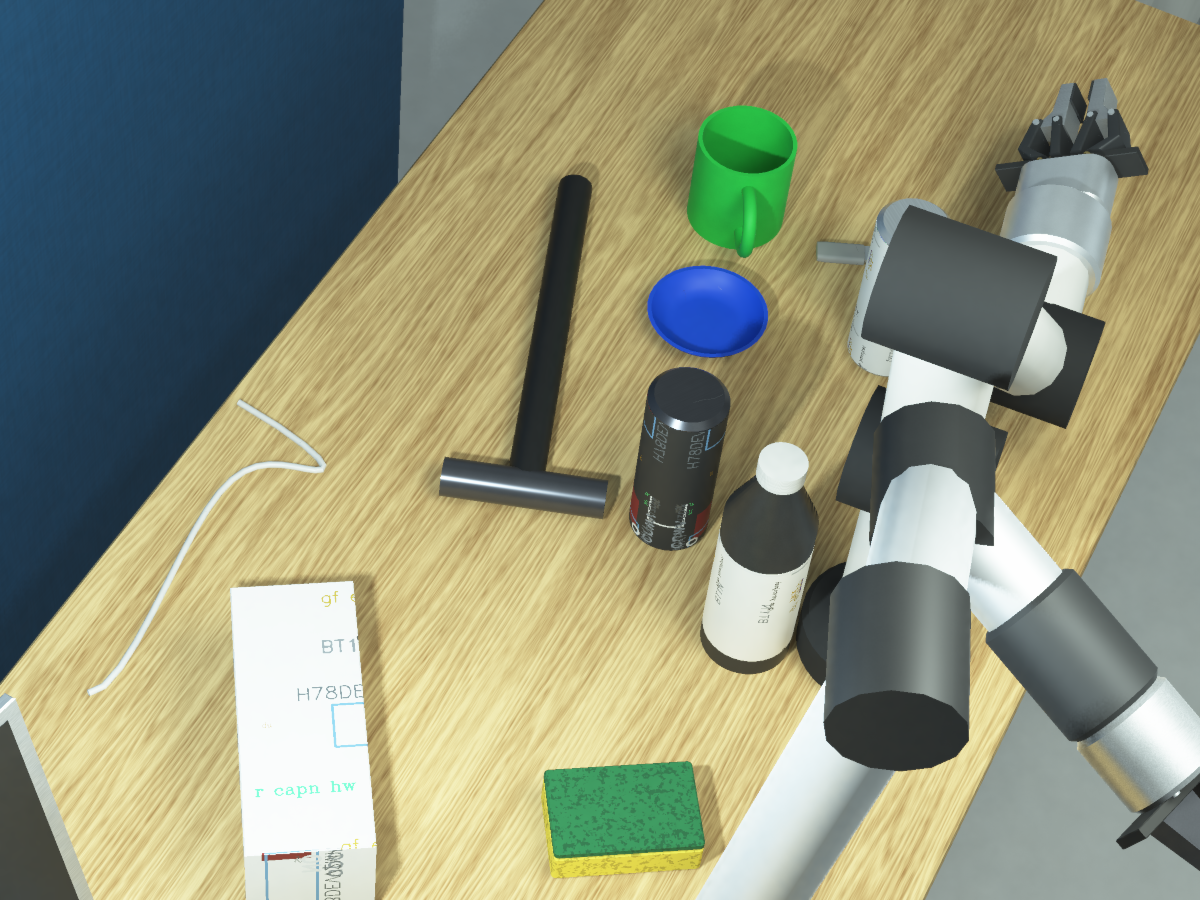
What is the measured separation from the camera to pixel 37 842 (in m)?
1.458

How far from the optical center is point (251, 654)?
1.603 metres

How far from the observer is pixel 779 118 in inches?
75.97

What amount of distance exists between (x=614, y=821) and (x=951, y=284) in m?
0.430

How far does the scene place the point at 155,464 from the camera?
2.474 meters

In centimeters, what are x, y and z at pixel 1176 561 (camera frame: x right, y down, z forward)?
(63.1, 12.2, 292.7)

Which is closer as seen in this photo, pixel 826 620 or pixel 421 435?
pixel 826 620

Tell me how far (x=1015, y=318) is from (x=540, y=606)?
1.601ft

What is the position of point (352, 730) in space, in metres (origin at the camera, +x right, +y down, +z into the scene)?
(-0.146, 0.165, 1.576)

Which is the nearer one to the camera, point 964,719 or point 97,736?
point 964,719

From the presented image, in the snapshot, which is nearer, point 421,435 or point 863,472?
point 863,472

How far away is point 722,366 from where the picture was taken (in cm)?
187.9

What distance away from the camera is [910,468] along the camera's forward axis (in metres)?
1.298

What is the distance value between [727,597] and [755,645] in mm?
46

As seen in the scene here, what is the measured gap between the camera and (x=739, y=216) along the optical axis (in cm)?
192.3

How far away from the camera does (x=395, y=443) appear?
71.32 inches

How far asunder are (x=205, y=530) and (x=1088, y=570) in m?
1.403

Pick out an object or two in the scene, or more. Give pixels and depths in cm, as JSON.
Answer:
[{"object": "plug", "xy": [842, 253], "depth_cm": 194.6}, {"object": "sponge", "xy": [622, 819], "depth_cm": 160.8}]
